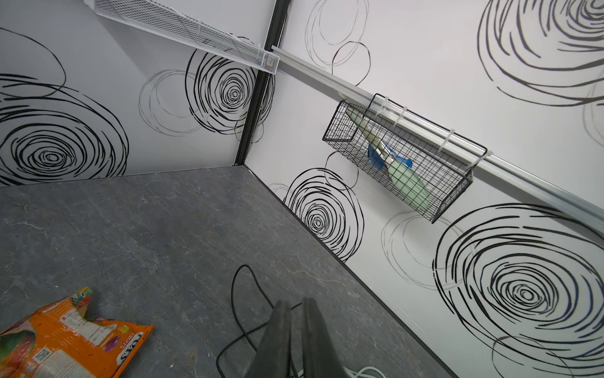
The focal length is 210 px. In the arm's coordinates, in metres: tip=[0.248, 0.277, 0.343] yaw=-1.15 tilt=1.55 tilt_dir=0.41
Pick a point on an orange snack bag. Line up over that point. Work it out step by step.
Orange snack bag: at (53, 345)
Going straight down, the gripper lands: below the image
Error right in the image ~ -0.197 m
Error up in the image ~ 0.085 m
Image right, in the arm's axes = (cos(yaw), sin(yaw)) = (cos(-1.15), sin(-1.15)) = (0.408, -0.913)
Image up, in the arm's axes = (-sin(yaw), cos(yaw)) = (0.913, 0.408)
Move = error right * image right + error up * image up = -0.197 * (0.408, -0.913) + 0.085 * (0.913, 0.408) = (-0.003, 0.215) m
Target = tip + move = (0.248, 0.277) + (-0.003, 0.215) = (0.245, 0.492) m
Distance to move = sqrt((-0.003)**2 + 0.215**2) = 0.215 m
Already lined up (within 0.02 m)? 0.215 >= 0.02, so no
